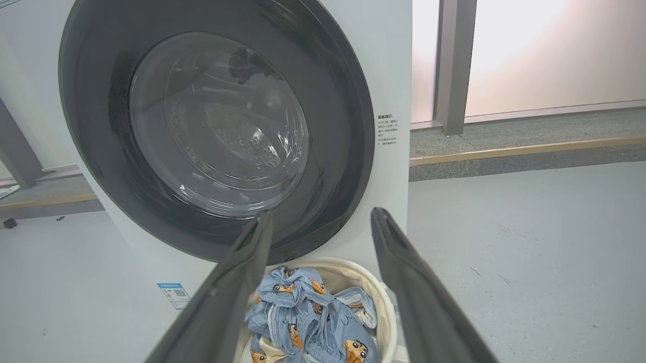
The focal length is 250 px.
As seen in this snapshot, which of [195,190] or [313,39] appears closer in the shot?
[313,39]

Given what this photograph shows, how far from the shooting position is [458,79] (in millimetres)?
1163

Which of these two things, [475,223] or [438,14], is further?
[438,14]

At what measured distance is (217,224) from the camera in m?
0.479

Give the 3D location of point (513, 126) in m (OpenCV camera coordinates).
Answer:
(0.971, -0.272, 1.231)

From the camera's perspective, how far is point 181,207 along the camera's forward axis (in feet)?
1.572

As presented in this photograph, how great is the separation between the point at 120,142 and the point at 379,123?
43.9cm

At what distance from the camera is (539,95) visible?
1.249 metres

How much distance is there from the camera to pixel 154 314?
2.294 ft

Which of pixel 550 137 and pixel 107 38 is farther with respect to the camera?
pixel 550 137

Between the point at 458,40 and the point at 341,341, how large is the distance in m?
1.265

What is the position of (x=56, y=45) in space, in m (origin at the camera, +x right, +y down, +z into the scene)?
(-0.425, -0.218, 0.379)

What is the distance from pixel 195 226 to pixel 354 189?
313 mm

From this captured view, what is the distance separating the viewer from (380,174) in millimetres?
420

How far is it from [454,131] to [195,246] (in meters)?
1.272

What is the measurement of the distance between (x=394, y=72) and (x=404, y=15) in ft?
0.227

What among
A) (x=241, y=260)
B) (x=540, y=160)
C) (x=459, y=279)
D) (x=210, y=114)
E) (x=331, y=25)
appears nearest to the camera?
(x=241, y=260)

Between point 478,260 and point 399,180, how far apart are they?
1.582ft

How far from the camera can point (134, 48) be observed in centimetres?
35.2

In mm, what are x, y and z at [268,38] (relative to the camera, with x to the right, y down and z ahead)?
(-68, -187, 326)

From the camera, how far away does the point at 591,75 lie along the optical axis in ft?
3.802

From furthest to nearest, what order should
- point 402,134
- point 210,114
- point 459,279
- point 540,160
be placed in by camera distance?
point 540,160, point 459,279, point 210,114, point 402,134

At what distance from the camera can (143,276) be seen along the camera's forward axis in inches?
33.42
